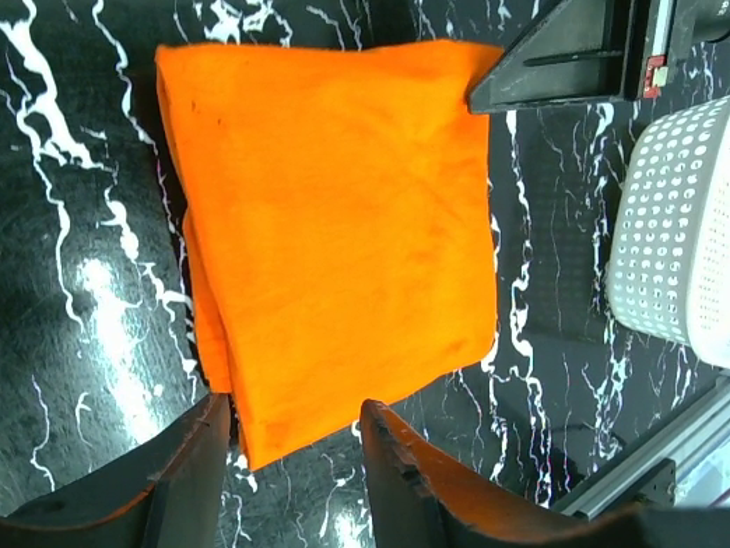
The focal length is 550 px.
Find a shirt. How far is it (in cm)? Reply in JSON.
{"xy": [341, 222], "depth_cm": 29.6}
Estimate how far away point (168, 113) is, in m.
0.243
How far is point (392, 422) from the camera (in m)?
0.121
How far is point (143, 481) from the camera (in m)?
0.085
